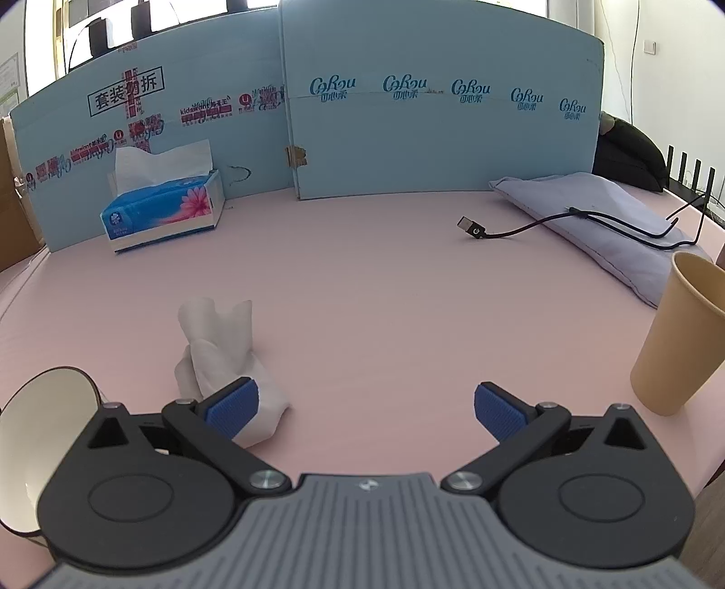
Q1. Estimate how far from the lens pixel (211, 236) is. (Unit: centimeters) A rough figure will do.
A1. Around 37 centimeters.

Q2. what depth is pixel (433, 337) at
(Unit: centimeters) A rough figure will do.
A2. Around 23 centimeters.

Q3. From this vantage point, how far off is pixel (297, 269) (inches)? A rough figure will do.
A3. Around 12 inches.

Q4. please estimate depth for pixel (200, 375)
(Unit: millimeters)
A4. Around 155 millimeters.

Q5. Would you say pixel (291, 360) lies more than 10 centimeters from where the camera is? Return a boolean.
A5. True

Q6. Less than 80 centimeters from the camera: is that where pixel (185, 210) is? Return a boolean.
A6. True

